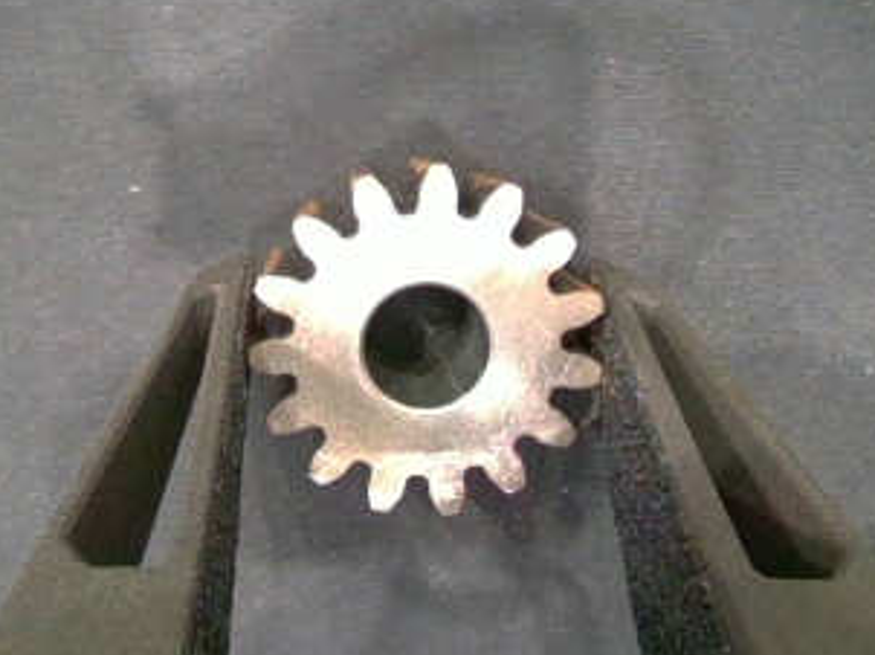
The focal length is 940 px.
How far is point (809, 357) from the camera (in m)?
0.137
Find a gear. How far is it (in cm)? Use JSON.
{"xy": [441, 259], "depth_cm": 11.3}
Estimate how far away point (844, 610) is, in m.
0.073
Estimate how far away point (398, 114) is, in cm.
12.8
